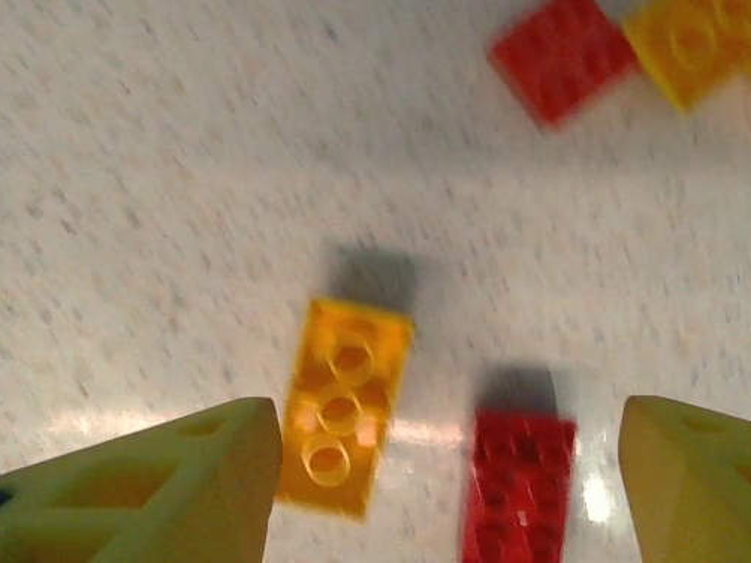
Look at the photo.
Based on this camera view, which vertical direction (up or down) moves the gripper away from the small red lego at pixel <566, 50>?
Down
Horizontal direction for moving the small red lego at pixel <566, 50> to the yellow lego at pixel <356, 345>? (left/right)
Left
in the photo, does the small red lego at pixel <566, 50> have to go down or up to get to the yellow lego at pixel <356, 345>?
Down
